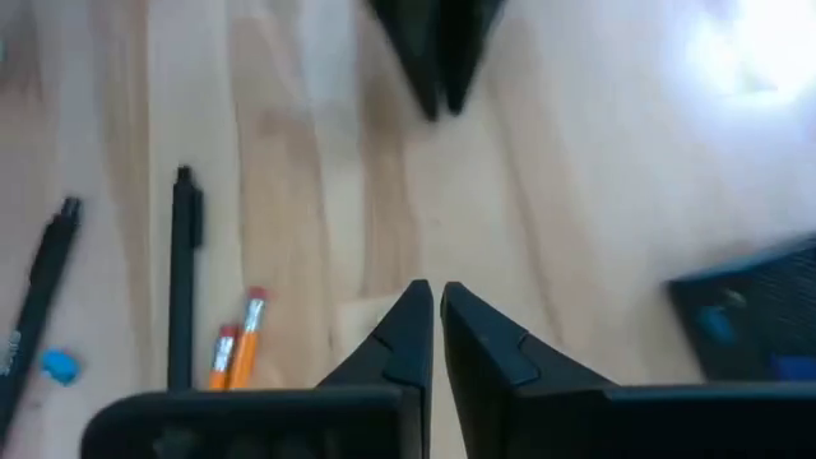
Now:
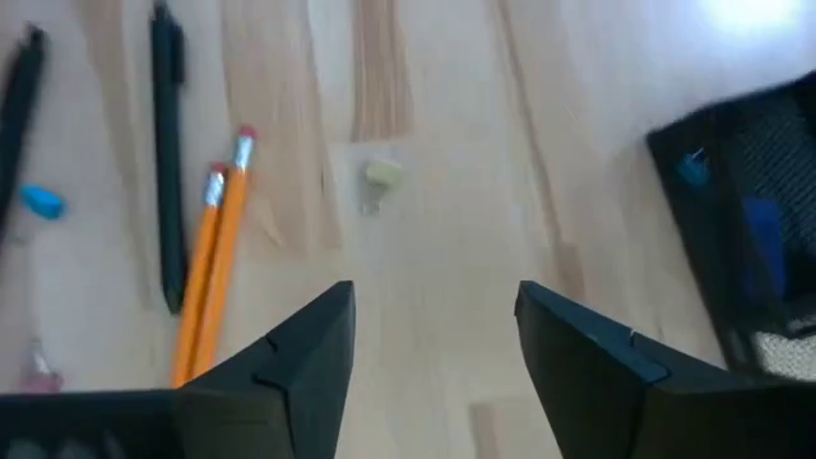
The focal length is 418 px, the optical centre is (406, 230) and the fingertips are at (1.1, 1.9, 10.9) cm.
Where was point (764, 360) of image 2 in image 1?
out of view
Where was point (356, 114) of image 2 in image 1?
[365, 270]
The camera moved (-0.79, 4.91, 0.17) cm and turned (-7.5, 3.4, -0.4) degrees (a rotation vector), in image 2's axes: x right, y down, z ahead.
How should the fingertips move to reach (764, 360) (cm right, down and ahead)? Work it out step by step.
Same point in image 1: out of view, so can't triangulate
Estimated depth: about 20.1 cm
Right of the camera: about 17.5 cm
Down from the camera: about 6.3 cm
Offset = (right, down, depth) - fingertips = (17.5, 6.3, 20.1) - (1.1, 1.9, 10.9) = (16.4, 4.4, 9.2) cm
Would the fingertips close on that exact spot? no
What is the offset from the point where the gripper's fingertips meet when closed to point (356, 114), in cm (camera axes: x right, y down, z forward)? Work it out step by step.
Same point in image 1: (365, 270)
Lens distortion: small
Corrected for the turn = (365, 270) rotated by (7.5, -3.4, 0.4) degrees = (340, 215)
Disparity in y = 215 - 114 = 101 px
Pixels from centre = 215 - 230 = -15 px
Depth = (focal length * move down - pixels from centre * move ahead) / disparity = (418 * 4.91 - (-15) * 0.17) / 101 = (2052.38 - (-2.55)) / 101 = 2054.93 / 101 = 20.3 cm
Right of the camera = (x - centre x) * depth / focal length = (356 - 406) * 20.3 / 418 = -2.4 cm
Down from the camera = (y - centre y) * depth / focal length = (114 - 230) * 20.3 / 418 = -5.6 cm
Offset = (right, down, depth) - fingertips = (-2.4, -5.6, 20.3) - (1.1, 1.9, 10.9) = (-3.5, -7.5, 9.4) cm
Would the fingertips close on that exact spot? no
